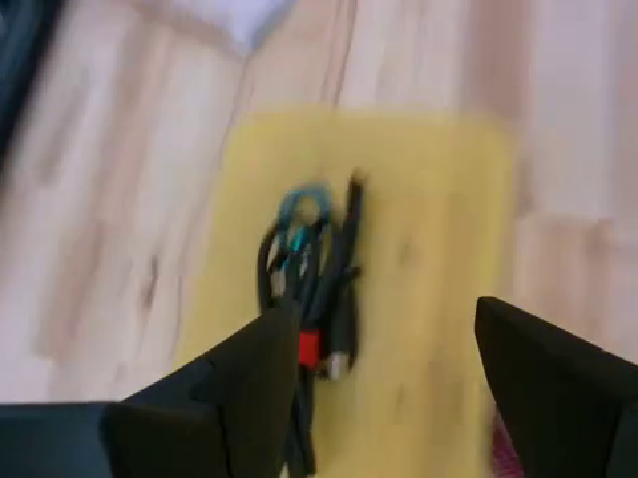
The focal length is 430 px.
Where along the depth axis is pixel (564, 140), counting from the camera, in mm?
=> 227 mm
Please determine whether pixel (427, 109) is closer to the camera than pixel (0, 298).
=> yes
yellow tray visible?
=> yes
